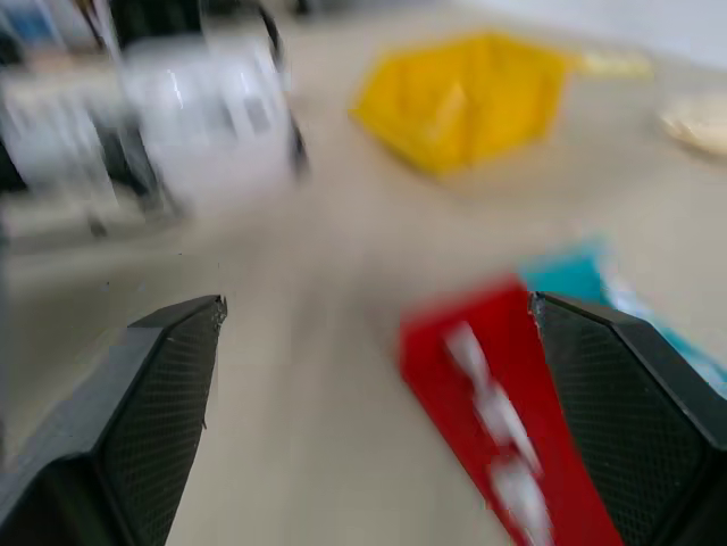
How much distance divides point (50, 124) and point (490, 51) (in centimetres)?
40.2

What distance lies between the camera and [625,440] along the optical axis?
68 mm

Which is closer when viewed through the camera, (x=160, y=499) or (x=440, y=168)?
(x=160, y=499)

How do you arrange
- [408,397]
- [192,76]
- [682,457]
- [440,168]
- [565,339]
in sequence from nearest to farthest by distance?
[682,457]
[565,339]
[192,76]
[408,397]
[440,168]

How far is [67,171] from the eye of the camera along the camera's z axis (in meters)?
0.22

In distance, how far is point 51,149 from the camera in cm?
21.5

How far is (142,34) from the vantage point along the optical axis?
17.4cm

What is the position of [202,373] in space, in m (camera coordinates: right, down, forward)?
(-0.031, 0.019, 0.090)

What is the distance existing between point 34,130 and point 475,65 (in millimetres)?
396

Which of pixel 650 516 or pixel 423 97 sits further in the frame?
pixel 423 97

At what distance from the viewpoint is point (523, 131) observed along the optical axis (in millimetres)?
429

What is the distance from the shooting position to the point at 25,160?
0.713 feet

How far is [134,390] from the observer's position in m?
0.06

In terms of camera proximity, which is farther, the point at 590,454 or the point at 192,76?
the point at 192,76

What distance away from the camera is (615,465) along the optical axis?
7.1cm

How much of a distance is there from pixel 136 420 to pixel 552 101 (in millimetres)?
455

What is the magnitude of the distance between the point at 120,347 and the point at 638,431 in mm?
79

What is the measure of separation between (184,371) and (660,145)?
0.52m

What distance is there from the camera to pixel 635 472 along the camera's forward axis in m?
0.07

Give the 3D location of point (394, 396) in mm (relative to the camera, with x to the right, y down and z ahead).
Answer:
(20, 66, 247)

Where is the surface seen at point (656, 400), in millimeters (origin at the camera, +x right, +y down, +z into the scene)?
(41, 17, 62)

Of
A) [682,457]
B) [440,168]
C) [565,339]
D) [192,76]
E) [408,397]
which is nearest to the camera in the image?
[682,457]

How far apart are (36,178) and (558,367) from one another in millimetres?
250
